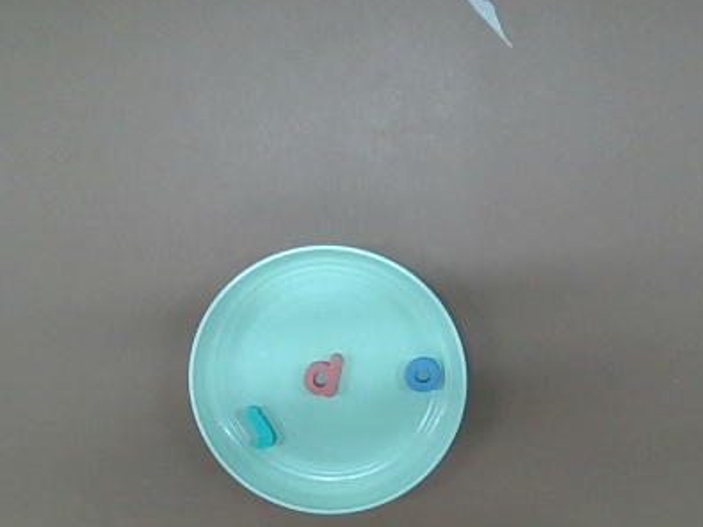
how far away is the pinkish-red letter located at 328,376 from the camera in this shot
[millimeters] 501
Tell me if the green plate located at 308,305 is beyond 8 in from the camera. Yes
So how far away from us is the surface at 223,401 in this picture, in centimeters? 50.2
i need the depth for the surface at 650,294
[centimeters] 49.6
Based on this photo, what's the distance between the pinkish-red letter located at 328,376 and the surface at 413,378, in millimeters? 62
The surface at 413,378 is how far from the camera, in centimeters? 49.3
